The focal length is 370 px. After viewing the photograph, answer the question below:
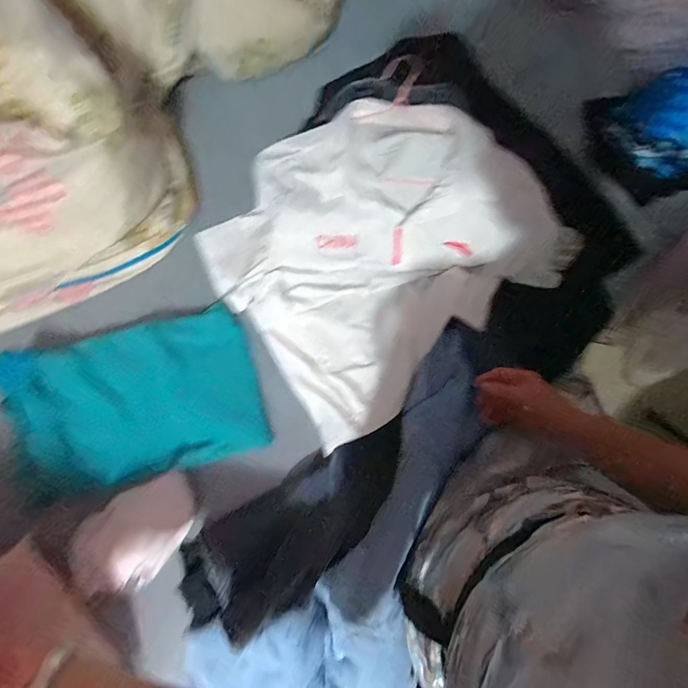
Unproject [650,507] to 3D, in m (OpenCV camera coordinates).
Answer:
(0.333, 0.178, 0.407)

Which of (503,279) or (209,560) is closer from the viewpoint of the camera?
(209,560)

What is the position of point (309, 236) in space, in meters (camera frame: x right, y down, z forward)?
(-0.051, -0.158, 0.550)

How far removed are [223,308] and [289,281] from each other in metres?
0.110

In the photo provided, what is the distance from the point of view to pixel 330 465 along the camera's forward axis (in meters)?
0.492

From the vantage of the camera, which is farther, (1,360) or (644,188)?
(644,188)

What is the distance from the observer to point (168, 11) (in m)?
0.600

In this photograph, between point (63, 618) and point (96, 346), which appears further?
point (96, 346)

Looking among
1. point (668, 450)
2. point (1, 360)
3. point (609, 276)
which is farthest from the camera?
point (609, 276)

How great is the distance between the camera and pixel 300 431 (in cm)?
51.8

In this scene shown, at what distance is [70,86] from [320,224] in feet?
1.152

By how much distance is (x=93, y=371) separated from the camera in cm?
51.0

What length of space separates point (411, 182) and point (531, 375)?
31.0 cm

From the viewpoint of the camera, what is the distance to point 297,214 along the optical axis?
0.546 metres

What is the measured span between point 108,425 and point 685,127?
982 mm

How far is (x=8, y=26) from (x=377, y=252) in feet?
1.652

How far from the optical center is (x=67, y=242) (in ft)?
1.794

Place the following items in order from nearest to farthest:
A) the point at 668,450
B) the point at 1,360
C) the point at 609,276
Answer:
the point at 668,450 < the point at 1,360 < the point at 609,276

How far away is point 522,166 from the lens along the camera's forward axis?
504 millimetres

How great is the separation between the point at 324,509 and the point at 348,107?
56.5 centimetres

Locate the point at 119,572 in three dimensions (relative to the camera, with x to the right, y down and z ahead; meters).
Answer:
(-0.273, 0.277, 0.454)

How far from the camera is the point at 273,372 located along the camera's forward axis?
1.803ft

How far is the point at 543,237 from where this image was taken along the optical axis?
21.01 inches
